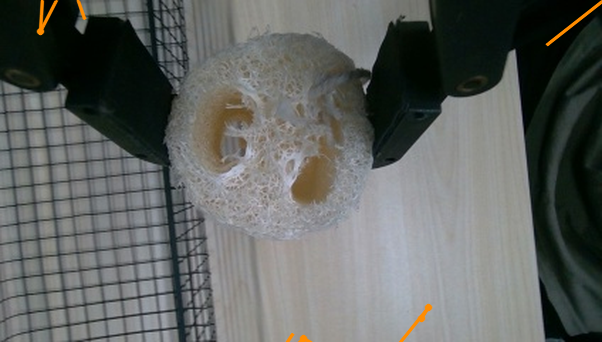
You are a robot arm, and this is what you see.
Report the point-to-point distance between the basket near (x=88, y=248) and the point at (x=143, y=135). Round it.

Looks like 8 in.

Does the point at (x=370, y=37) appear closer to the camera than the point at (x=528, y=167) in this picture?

yes

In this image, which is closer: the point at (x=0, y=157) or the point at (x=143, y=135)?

It looks like the point at (x=143, y=135) is nearer.

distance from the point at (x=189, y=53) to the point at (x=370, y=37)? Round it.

Roughly 5 in.

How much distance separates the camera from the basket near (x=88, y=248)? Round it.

Somewhere near 9 in.

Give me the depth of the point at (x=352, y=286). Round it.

9 in, roughly.

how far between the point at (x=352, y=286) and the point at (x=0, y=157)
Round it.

Roughly 11 in in a straight line.

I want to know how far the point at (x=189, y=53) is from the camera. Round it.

Somewhere near 9 in.

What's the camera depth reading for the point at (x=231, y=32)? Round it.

The depth is 9 in.

